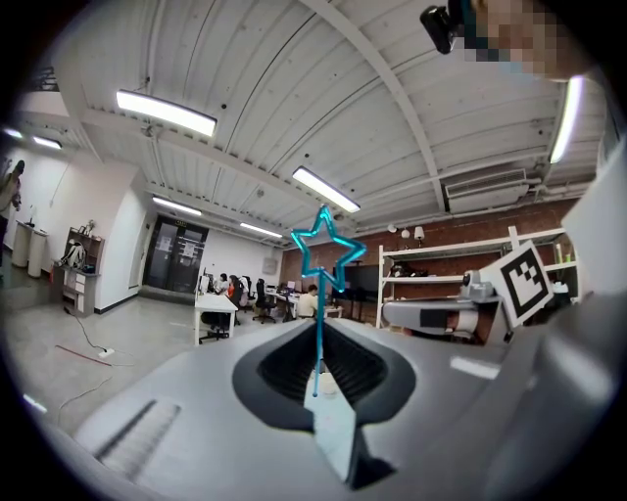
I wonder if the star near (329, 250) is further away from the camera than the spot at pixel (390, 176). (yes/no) Yes.
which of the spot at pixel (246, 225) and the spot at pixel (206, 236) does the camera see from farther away The spot at pixel (206, 236).
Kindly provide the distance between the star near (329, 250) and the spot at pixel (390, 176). 2.67 m.
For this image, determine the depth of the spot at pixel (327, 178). 2.19 m.
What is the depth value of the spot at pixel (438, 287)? 2.04 m.
